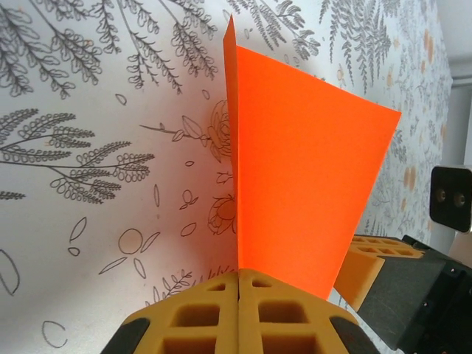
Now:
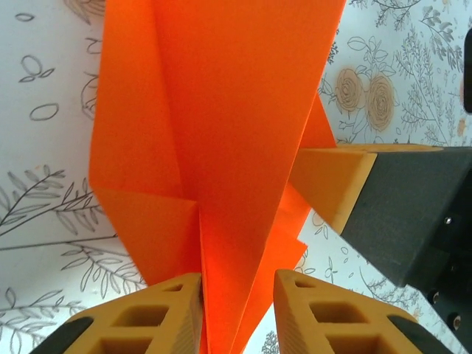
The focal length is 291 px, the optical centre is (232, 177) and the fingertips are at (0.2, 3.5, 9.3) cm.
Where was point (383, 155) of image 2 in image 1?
[388, 261]
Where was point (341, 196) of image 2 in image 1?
[359, 285]
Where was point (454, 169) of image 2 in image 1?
[431, 273]
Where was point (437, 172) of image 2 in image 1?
[421, 274]
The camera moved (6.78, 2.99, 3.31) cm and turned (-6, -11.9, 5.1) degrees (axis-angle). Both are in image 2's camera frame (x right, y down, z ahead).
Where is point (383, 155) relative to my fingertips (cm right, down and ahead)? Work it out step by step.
Match in image 1: (388, 261)
Lens distortion: small
With the camera's turn undone = (388, 261) rotated by (6, 11.9, -5.1) degrees = (479, 220)
Disparity in x = 479 − 383 = 96 px
Pixels from centre = 479 − 232 = 247 px
Depth = (focal length × move right − pixels from centre × move ahead) ÷ disparity = (291 × 6.78 − 247 × 3.31) ÷ 96 = (1972.98 − 817.57) ÷ 96 = 1155.41 ÷ 96 = 12.0 cm
Right of the camera = (x − centre x) × depth ÷ focal length = (383 − 232) × 12.0 ÷ 291 = 6.2 cm
Down from the camera = (y − centre y) × depth ÷ focal length = (155 − 177) × 12.0 ÷ 291 = -0.9 cm
Offset = (right, down, depth) − fingertips = (6.2, -0.9, 12.0) − (0.2, 3.5, 9.3) = (6.0, -4.4, 2.7) cm
Between the fingers? no
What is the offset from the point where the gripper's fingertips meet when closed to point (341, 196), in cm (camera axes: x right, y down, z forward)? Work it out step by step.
Match in image 1: (359, 285)
Lens distortion: small
With the camera's turn undone = (359, 285) rotated by (6, 11.9, -5.1) degrees = (443, 247)
Disparity in x = 443 − 341 = 102 px
Pixels from centre = 443 − 232 = 211 px
Depth = (focal length × move right − pixels from centre × move ahead) ÷ disparity = (291 × 6.78 − 211 × 3.31) ÷ 102 = (1972.98 − 698.41) ÷ 102 = 1274.57 ÷ 102 = 12.5 cm
Right of the camera = (x − centre x) × depth ÷ focal length = (341 − 232) × 12.5 ÷ 291 = 4.7 cm
Down from the camera = (y − centre y) × depth ÷ focal length = (196 − 177) × 12.5 ÷ 291 = 0.8 cm
Offset = (right, down, depth) − fingertips = (4.7, 0.8, 12.5) − (0.2, 3.5, 9.3) = (4.5, -2.7, 3.2) cm
Between the fingers? no
